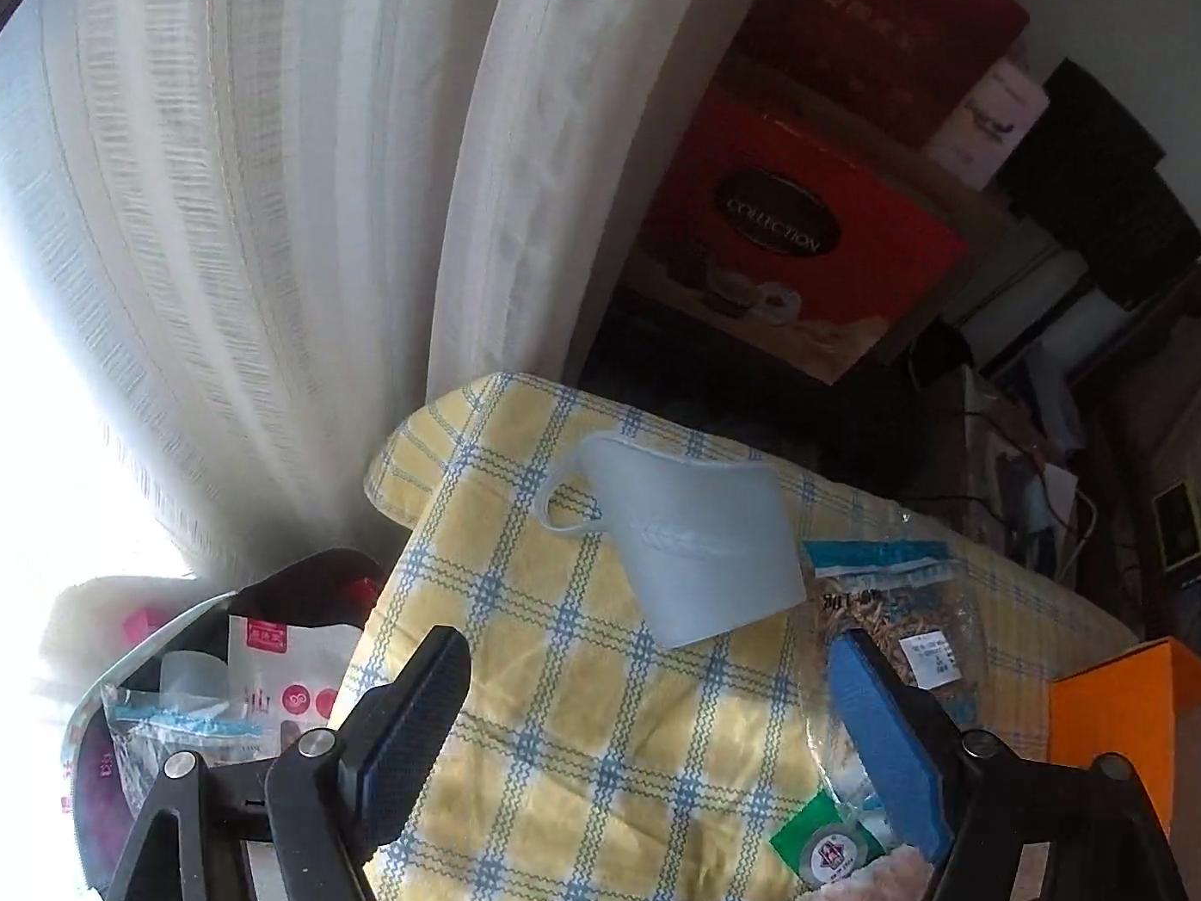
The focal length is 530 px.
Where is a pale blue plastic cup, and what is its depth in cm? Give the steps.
Pixel: (696, 542)
Edges: (596, 433), (773, 614)
Apparent span = √((773 − 596)² + (614 − 433)²) = 253 px
Actual span ≈ 7.8 cm
Depth = focal length × actual span ÷ apparent span = 530 × 7.8 ÷ 253 = 16.3 cm
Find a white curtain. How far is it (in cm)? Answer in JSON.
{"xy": [266, 198], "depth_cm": 12.3}
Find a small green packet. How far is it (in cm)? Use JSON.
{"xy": [825, 848], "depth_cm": 16.3}
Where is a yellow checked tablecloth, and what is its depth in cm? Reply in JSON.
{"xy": [567, 783], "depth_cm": 15.5}
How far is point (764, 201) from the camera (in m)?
0.403
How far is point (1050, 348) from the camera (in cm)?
84.8
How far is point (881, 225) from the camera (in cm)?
39.1
